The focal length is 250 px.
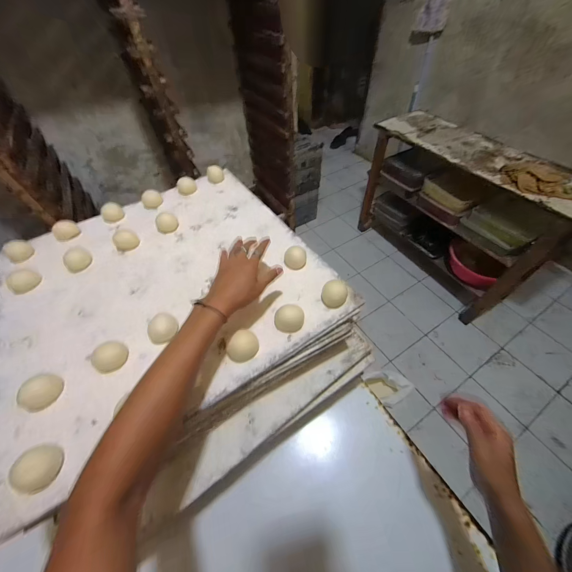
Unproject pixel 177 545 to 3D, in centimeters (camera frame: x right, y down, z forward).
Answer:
(-20.0, 47.7, 46.0)

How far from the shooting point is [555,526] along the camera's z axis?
99.7cm

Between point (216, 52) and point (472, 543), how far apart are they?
7.179 feet

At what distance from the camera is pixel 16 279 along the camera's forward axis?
495 mm

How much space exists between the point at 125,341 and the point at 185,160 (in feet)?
3.746

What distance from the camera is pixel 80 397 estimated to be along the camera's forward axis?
367mm

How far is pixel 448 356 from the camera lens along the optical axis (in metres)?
1.414

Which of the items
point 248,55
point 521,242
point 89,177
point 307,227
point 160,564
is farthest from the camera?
point 307,227

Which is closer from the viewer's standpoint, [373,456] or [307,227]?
[373,456]

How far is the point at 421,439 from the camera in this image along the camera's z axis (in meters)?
1.204

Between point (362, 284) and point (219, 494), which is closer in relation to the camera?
point (219, 494)

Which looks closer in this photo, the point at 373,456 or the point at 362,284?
the point at 373,456

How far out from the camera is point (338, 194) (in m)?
2.099

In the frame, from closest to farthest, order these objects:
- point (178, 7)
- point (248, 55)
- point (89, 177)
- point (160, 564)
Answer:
point (160, 564), point (178, 7), point (248, 55), point (89, 177)

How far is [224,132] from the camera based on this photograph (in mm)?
1799

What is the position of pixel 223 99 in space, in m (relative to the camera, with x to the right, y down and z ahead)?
(-0.410, -1.224, 1.641)

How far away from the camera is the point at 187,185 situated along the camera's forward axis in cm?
66.1

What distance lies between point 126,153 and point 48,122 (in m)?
0.372

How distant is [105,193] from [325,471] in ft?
6.680

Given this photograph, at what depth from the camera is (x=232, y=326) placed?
0.427 meters

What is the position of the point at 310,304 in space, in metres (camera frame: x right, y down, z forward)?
(0.044, 0.033, 0.452)

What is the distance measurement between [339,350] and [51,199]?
142.5cm

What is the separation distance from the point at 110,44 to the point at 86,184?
0.768m
